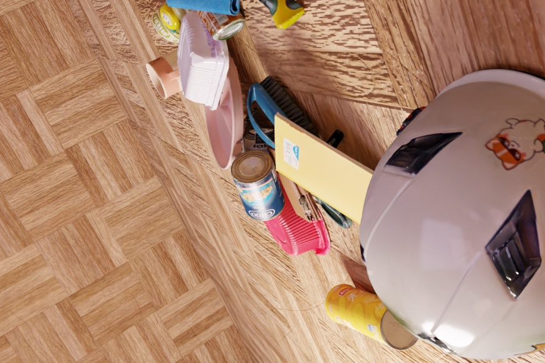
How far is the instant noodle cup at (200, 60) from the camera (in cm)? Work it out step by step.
Edges: (198, 14), (185, 98)
True span across the line of sight ≈ 14.5 cm
Span in pixels = √((198 - 185)² + (98 - 14)²) = 85 px
Focal length ≈ 570 px
Depth = focal length · true span / span in pixels = 570 · 14.5 / 85 = 97.2 cm
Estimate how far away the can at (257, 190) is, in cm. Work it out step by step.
Edges: (247, 151), (269, 220)
True span across the line of sight ≈ 12.6 cm
Span in pixels = √((269 - 247)² + (220 - 151)²) = 72 px
Depth = focal length · true span / span in pixels = 570 · 12.6 / 72 = 99.8 cm
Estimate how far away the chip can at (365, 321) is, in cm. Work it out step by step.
Edges: (326, 297), (417, 338)
True span across the line of sight ≈ 16.7 cm
Span in pixels = √((417 - 326)² + (338 - 297)²) = 100 px
Depth = focal length · true span / span in pixels = 570 · 16.7 / 100 = 95.2 cm
